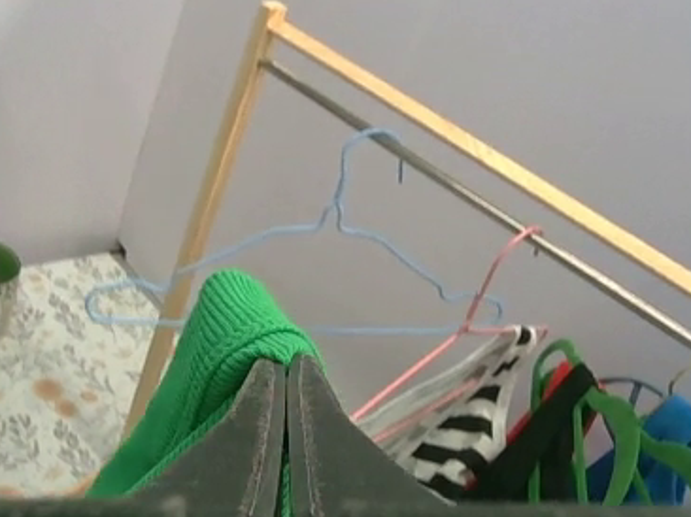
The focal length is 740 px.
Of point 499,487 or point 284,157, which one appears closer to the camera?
point 499,487

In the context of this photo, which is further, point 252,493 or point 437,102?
point 437,102

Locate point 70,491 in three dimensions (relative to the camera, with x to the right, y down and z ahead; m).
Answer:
(-0.327, 0.277, 0.854)

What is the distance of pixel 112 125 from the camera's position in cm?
113.5

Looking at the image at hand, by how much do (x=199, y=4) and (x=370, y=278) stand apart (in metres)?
0.482

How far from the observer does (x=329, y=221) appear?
96.8 cm

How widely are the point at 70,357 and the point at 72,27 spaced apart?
456mm

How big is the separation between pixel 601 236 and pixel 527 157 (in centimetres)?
27.4

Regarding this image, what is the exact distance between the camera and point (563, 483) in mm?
623

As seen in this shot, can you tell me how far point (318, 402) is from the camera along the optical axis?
0.111 metres

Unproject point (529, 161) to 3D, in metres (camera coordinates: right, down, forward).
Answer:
(0.189, -0.100, 0.783)

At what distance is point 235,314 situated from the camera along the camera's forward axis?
0.148m

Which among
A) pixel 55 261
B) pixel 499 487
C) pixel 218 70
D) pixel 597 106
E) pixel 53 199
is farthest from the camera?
pixel 55 261

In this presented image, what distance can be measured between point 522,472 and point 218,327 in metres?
0.574

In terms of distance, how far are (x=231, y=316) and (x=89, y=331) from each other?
1.004 meters

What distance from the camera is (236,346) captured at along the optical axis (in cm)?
14.2

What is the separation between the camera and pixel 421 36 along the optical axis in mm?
844

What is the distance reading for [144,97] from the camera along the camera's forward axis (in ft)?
3.746

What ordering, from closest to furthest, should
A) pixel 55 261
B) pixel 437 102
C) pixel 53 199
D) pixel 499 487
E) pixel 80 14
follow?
pixel 499 487 < pixel 437 102 < pixel 80 14 < pixel 53 199 < pixel 55 261

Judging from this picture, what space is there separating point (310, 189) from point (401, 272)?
0.174m

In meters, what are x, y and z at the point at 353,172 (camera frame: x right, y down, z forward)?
(0.009, -0.107, 0.933)

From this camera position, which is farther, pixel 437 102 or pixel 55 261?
pixel 55 261

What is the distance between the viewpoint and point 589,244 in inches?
24.51
